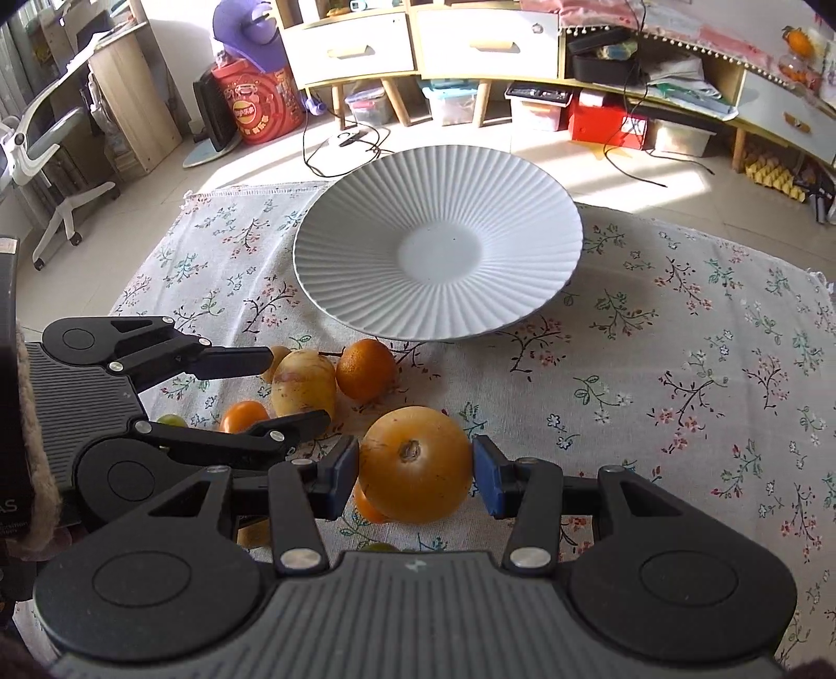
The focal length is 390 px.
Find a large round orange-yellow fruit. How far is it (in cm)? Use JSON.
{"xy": [415, 464], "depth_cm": 13.1}
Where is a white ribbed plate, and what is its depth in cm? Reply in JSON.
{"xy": [365, 293], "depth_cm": 25.9}
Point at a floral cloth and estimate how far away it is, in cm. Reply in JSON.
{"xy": [679, 365], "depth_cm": 22.1}
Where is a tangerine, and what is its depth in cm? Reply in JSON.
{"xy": [365, 368], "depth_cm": 22.0}
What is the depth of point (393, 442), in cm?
13.6
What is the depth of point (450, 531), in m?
0.19
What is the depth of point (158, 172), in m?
1.29
